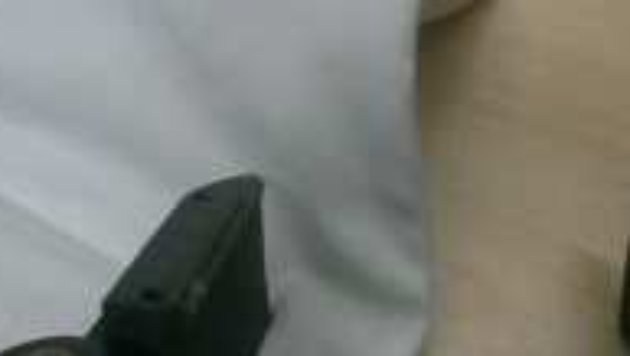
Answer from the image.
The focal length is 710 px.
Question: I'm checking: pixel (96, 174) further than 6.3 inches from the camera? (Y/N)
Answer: N.

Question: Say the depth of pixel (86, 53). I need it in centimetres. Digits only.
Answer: 14.3

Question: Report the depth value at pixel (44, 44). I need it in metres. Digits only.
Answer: 0.149

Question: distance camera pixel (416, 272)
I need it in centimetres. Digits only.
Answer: 10.6

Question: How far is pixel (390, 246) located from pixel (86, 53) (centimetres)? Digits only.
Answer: 7.5

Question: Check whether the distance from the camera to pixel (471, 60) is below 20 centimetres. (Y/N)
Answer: Y.

